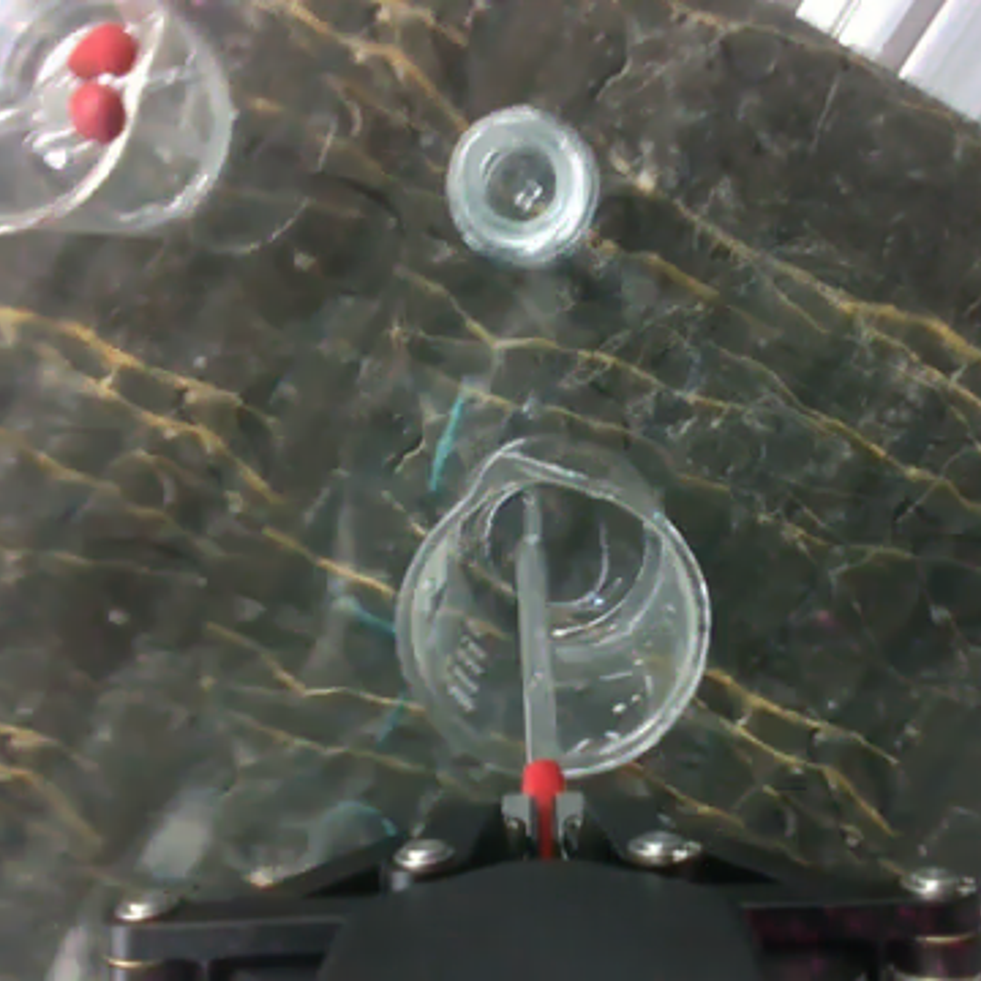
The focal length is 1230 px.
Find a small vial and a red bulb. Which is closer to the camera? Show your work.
Small vial: at (521, 173), depth ≈ 37.9 cm
Red bulb: at (99, 110), depth ≈ 29.5 cm
Depths: 29.5 < 37.9
Closer: red bulb
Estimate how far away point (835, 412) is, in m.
0.433
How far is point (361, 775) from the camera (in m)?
0.459
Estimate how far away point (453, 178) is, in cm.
37.5
